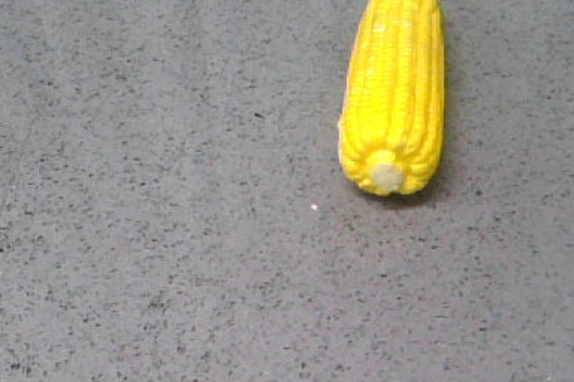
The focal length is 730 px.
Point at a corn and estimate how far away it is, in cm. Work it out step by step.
Pixel: (390, 124)
Endpoints: (347, 78), (443, 78)
Apparent span = 443 - 347 = 96 px
Actual span: about 4.8 cm
Depth = focal length * actual span / apparent span = 730 * 4.8 / 96 = 36.5 cm
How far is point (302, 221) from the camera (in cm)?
36.0
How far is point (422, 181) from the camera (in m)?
0.349
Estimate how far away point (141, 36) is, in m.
0.453
